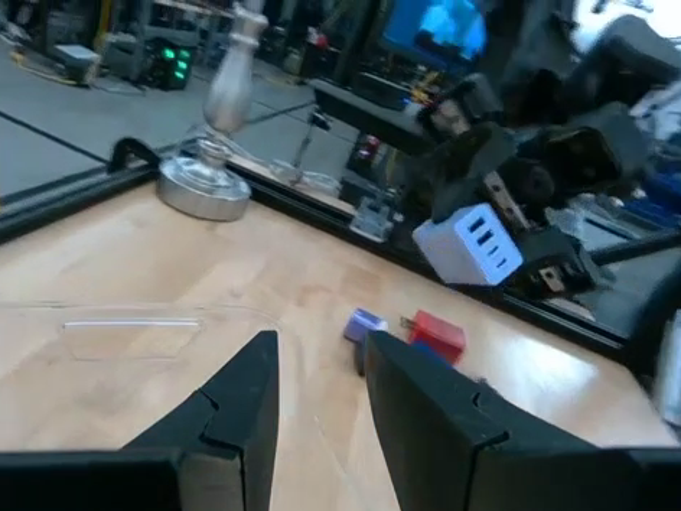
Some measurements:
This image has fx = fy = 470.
> A curtain is raised over the photo from its bottom edge. Which of the blue charger block located at (466, 244) or the red charger block located at (435, 331) gets covered first?
a: the blue charger block
b: the red charger block
b: the red charger block
> Pulled directly away from the camera, would the blue charger block located at (466, 244) lead the way ahead of the red charger block located at (435, 331)?
a: yes
b: no
b: no
> If you slide a sheet of paper up over the printed photo from its bottom edge, which of the red charger block located at (435, 331) or the blue charger block located at (466, 244) gets hidden first?
a: the blue charger block
b: the red charger block
b: the red charger block
